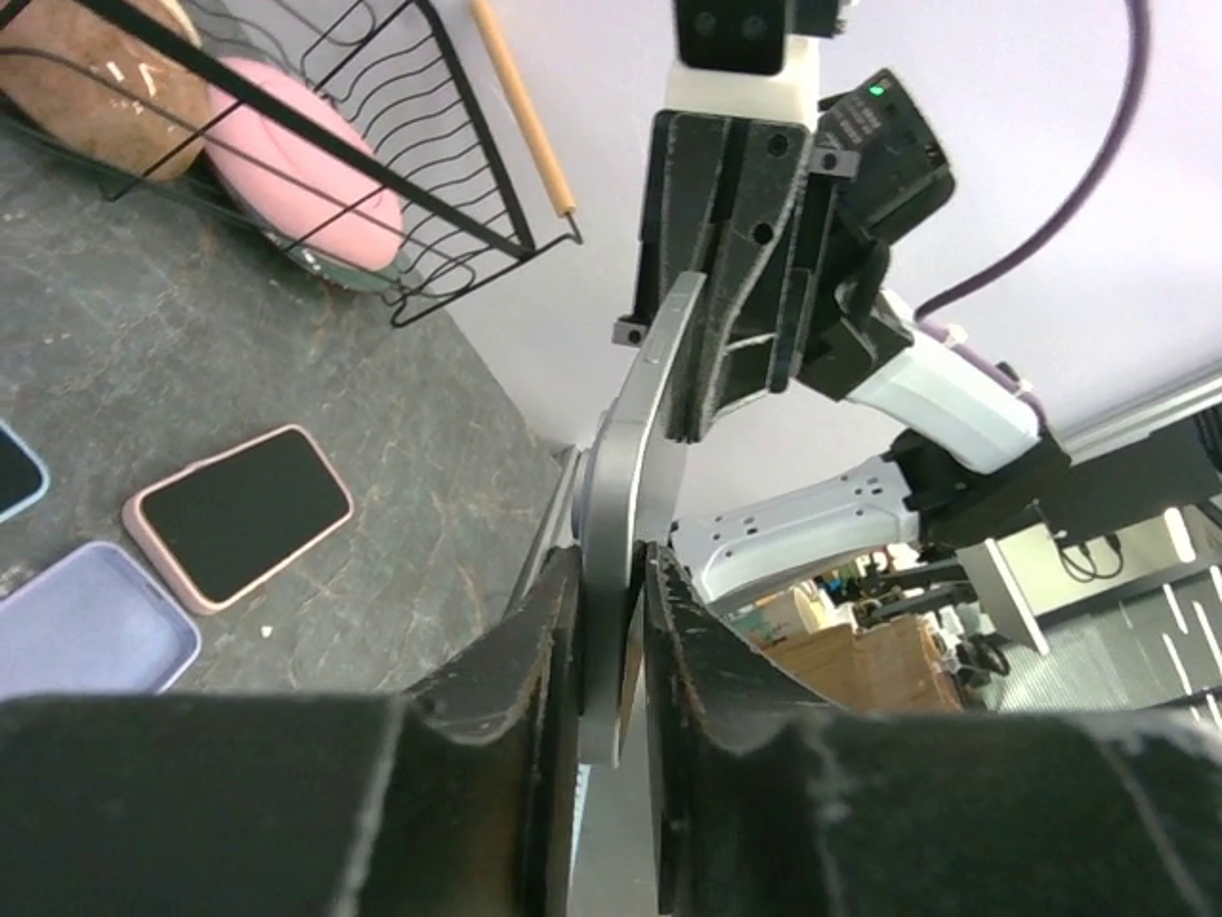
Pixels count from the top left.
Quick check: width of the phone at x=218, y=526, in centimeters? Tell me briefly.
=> The span of the phone at x=218, y=526 from edge to edge is 7.6 centimeters.
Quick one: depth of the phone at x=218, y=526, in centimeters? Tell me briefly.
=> Measured from the camera, the phone at x=218, y=526 is 42.2 centimeters away.
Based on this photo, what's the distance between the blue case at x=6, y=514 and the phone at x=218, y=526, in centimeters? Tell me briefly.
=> Between the blue case at x=6, y=514 and the phone at x=218, y=526, the distance is 10.5 centimeters.
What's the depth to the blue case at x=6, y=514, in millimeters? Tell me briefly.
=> The camera sees the blue case at x=6, y=514 at a depth of 327 millimeters.
